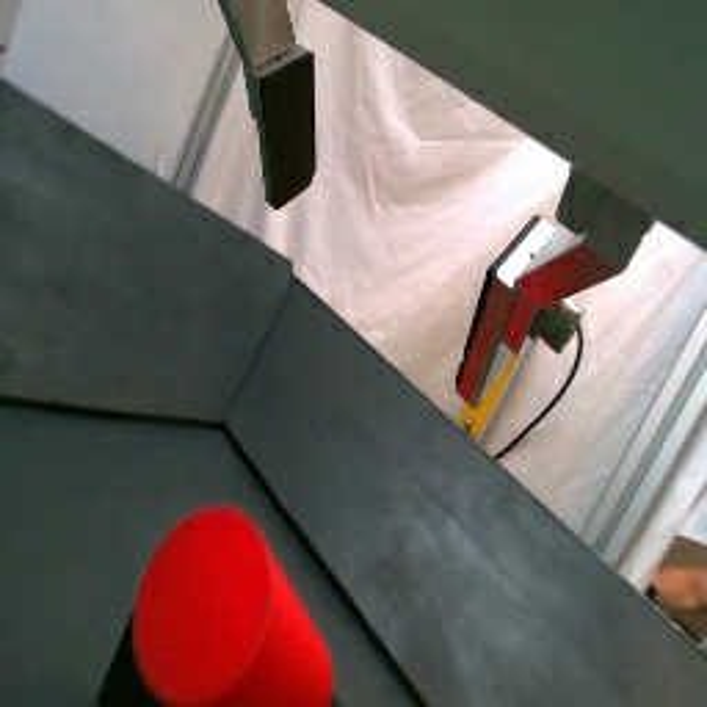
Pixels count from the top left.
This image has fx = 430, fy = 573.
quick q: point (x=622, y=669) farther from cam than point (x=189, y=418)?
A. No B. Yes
A

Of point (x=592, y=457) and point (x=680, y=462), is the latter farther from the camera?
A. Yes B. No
B

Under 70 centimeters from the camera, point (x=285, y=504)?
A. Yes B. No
A

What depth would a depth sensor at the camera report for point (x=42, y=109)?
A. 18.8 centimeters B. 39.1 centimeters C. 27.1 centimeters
B

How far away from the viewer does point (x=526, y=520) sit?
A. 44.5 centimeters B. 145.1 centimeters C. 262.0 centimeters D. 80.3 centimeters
A

